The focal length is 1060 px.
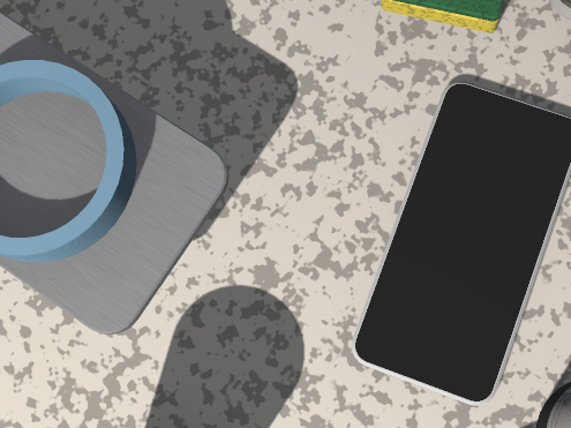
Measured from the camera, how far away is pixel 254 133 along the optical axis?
1.887 ft

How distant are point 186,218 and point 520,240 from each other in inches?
6.79

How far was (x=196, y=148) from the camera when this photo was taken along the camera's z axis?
505mm

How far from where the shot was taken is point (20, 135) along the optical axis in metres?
0.516

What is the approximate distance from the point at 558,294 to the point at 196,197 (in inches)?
7.60

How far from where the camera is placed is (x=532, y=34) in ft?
1.867

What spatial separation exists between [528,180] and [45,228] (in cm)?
24.4

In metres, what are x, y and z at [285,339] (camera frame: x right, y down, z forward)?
(0.000, 0.065, 0.553)

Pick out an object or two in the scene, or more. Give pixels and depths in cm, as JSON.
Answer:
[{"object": "phone", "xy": [467, 242], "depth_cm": 54.4}]

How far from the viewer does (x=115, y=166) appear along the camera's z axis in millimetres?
483

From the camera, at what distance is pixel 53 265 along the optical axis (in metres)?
0.502

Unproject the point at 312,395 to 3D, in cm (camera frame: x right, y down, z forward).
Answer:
(1.4, 9.3, 54.6)

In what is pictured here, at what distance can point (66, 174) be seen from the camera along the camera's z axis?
20.07 inches

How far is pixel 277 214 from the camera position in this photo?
1.856ft
